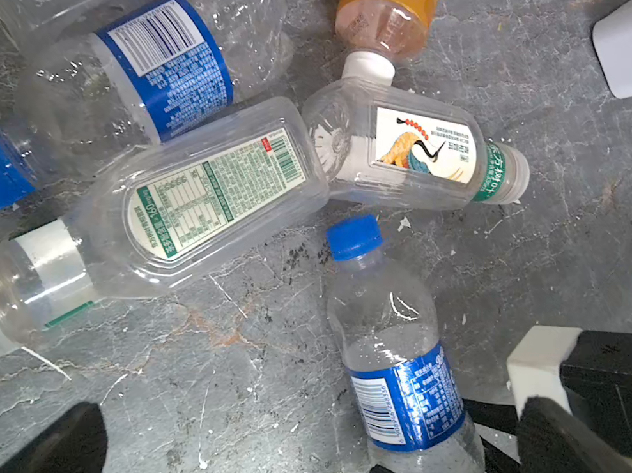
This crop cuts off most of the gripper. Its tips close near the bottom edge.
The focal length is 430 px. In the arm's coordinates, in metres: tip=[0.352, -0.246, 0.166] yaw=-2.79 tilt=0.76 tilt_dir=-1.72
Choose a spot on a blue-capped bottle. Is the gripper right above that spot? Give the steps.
Blue-capped bottle: pixel (380, 303)
Going straight down, the gripper lands at: (193, 339)
Error right in the picture: about 0.090 m
Error up in the picture: about 0.017 m
Picture right, in the arm's axes = (cos(yaw), sin(yaw)) = (cos(-2.79), sin(-2.79)) = (-0.939, -0.344)
Picture up, in the arm's axes = (-sin(yaw), cos(yaw)) = (0.344, -0.939)
Move = error right * picture right + error up * picture up = 0.090 * (-0.939, -0.344) + 0.017 * (0.344, -0.939) = (-0.079, -0.047) m
Goal = tip + move = (0.352, -0.246) + (-0.079, -0.047) = (0.273, -0.293) m
Distance to move = sqrt((-0.079)^2 + (-0.047)^2) = 0.092 m
Lined up (within 0.02 m)? 0.092 >= 0.02, so no
